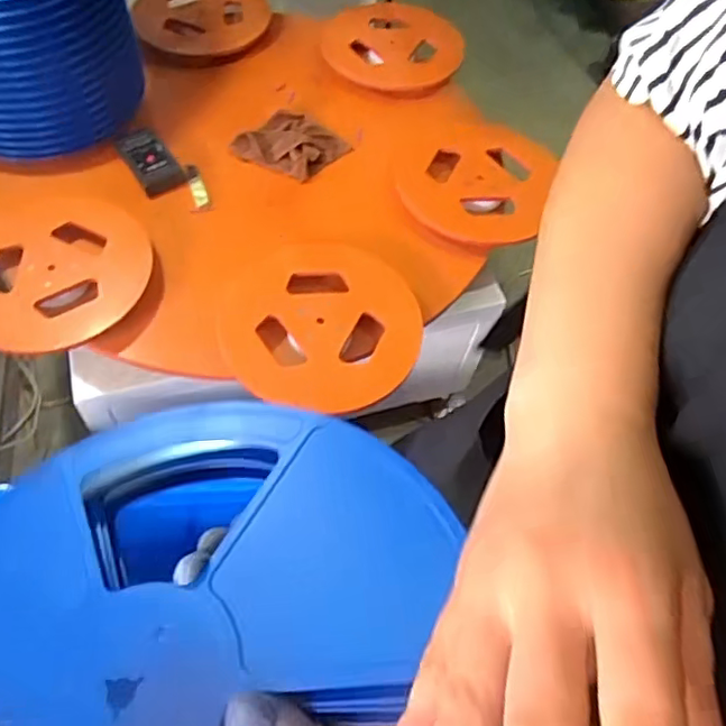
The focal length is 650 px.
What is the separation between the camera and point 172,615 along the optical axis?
302 mm

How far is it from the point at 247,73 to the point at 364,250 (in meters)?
0.472

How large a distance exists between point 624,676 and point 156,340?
775 millimetres

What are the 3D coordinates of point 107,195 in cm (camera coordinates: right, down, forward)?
(-40.3, -26.3, 98.1)

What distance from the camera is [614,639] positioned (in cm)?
18.6

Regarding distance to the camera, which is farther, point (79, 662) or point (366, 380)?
point (366, 380)

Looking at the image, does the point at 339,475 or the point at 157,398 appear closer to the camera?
the point at 339,475

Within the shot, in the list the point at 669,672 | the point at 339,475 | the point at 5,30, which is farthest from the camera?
the point at 5,30

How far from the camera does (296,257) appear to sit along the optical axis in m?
0.932

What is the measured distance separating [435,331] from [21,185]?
71.1 centimetres

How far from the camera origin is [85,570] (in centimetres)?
32.9

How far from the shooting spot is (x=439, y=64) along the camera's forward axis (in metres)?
1.220

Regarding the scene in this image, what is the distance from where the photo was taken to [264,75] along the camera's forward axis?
1170 millimetres

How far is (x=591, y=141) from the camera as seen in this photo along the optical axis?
0.332m

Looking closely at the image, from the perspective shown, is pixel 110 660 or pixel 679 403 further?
pixel 110 660

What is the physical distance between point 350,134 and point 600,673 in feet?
3.465

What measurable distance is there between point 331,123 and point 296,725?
1.025 meters

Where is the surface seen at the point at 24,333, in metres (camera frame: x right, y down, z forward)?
(-0.450, -0.039, 0.832)

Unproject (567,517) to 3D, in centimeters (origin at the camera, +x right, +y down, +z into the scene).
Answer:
(6.5, 4.9, 21.5)

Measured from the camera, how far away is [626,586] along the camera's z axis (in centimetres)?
19.4

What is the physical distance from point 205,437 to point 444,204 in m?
0.747

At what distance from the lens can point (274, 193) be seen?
1033 millimetres

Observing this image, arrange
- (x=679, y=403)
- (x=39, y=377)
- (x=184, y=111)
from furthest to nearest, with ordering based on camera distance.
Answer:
(x=39, y=377) → (x=184, y=111) → (x=679, y=403)
